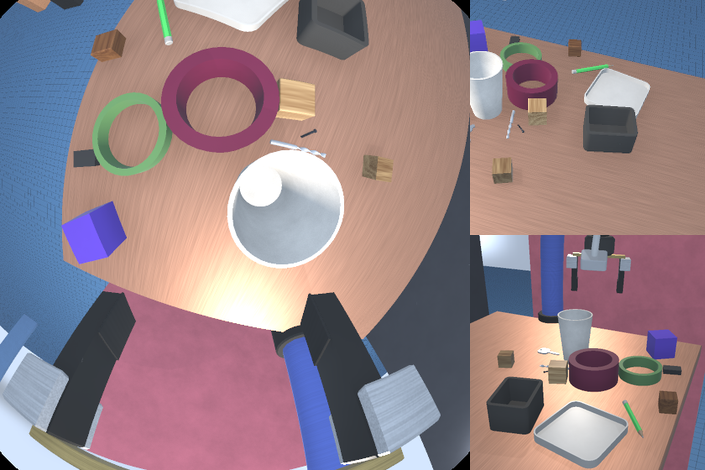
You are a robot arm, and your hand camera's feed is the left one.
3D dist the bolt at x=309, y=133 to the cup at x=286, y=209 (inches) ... 3.7
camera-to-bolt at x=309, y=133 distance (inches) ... 7.7
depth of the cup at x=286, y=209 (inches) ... 7.7
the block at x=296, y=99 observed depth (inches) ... 5.9
